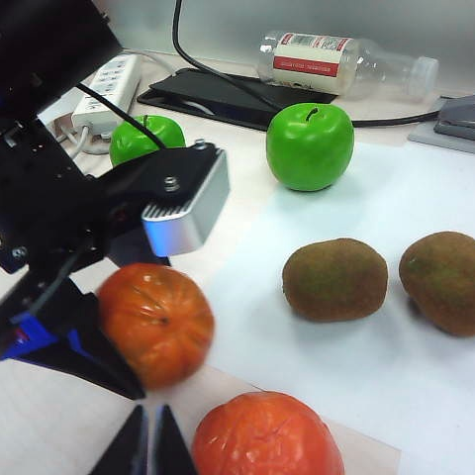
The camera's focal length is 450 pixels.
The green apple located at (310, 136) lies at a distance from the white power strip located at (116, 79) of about 0.347m.
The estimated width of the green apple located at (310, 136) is 0.076m.
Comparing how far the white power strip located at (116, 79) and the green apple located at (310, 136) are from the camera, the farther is the white power strip.
